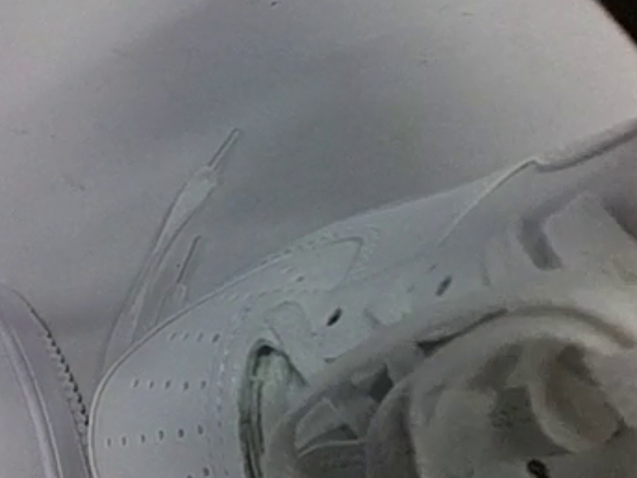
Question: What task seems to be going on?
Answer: Possibly handling or lacing a shoe

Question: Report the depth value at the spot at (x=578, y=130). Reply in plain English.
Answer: The distance between the camera and the spot at (x=578, y=130) comes out to 6.7 inches.

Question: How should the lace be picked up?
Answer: Pinch it gently near its stiff tip

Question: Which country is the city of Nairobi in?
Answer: Nairobi is in Kenya.

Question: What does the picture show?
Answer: A blurry close-up shows a white shoe with small perforations and loose lace ends, with part of another white item at the left edge, on a pale surface.

